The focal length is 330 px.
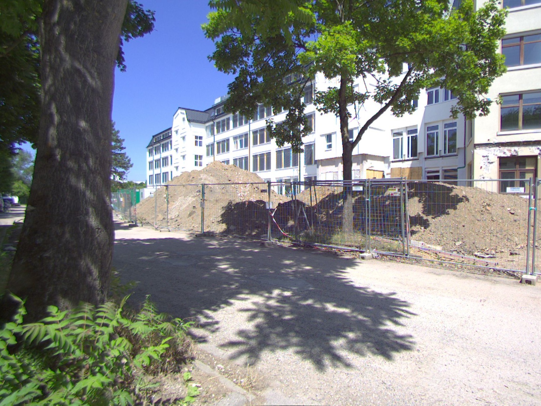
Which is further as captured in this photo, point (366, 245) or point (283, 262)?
point (366, 245)

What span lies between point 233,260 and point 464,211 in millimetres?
9007

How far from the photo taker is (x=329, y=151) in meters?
36.8

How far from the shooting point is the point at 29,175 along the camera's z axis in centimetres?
230

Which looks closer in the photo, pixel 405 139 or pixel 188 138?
pixel 405 139

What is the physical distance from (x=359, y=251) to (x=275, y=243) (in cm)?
278

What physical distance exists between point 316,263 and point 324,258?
0.51 metres

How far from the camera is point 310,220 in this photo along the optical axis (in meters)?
12.1

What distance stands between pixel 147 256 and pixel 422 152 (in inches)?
1171

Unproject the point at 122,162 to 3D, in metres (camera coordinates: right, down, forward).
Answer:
(-26.54, -6.91, 62.00)

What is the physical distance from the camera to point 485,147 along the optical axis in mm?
22607

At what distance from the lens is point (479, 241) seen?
1065 cm

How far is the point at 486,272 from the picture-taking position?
6958mm

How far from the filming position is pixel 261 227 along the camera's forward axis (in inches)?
530

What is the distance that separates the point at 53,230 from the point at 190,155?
229 feet

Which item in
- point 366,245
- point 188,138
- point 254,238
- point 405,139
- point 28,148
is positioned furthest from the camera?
point 188,138

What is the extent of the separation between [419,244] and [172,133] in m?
73.0

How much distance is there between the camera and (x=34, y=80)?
2348mm

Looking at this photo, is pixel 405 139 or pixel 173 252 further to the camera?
pixel 405 139

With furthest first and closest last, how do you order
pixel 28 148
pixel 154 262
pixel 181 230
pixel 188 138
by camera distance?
1. pixel 188 138
2. pixel 181 230
3. pixel 154 262
4. pixel 28 148

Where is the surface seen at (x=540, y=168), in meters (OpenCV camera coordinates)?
(18.09, -2.18, 21.23)

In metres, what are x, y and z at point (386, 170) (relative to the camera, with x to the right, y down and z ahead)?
(12.49, -3.40, 34.94)

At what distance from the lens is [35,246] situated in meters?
2.22
